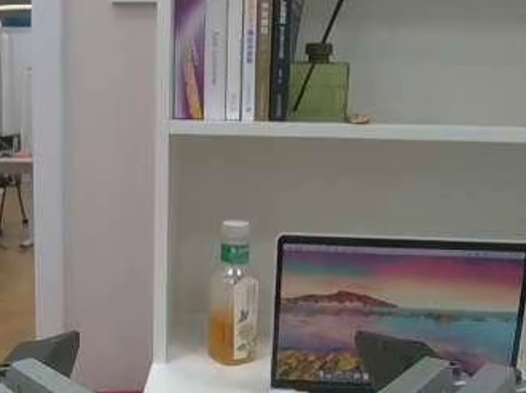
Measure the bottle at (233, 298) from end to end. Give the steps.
Physical size ≈ 20.4 cm
Edge pixels: (231, 365), (237, 222)
Size in the image = √((237 - 231)² + (365 - 222)²) = 143 px
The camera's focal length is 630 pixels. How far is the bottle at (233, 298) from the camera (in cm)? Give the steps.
Distance = focal length × physical size / size in the image = 630 × 20.4 / 143 = 89.9 cm
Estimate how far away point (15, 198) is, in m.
5.95
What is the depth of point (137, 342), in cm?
114.0
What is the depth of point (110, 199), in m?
1.11
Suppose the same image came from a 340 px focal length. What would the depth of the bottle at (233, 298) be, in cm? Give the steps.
Distance = focal length × physical size / size in the image = 340 × 20.4 / 143 = 48.5 cm
